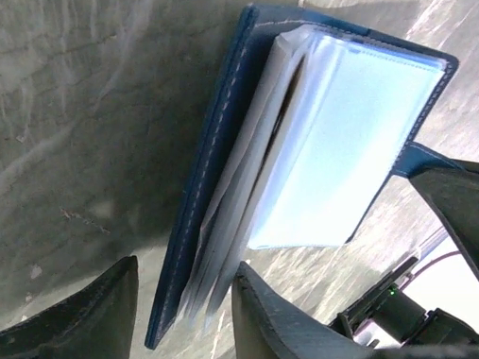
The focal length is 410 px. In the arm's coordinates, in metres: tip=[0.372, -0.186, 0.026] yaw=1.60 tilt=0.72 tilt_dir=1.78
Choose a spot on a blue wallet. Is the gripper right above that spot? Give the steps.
Blue wallet: at (267, 20)
Spot straight below the gripper: (184, 266)
Offset right in the image ≈ 0.031 m
Offset up in the image ≈ 0.079 m
Image right, in the arm's axes = (cos(yaw), sin(yaw)) = (cos(1.60), sin(1.60)) = (-0.029, 1.000)
Image up, in the arm's axes = (-sin(yaw), cos(yaw)) = (-1.000, -0.029)
Move = offset right * image right + offset up * image up = 0.031 * (-0.029, 1.000) + 0.079 * (-1.000, -0.029) = (-0.080, 0.029) m
New position = tip + move = (0.372, -0.186) + (-0.080, 0.029) = (0.292, -0.157) m
Length of the move = sqrt((-0.080)^2 + 0.029^2) = 0.085 m
Lined up (within 0.02 m)? 0.085 >= 0.02, so no
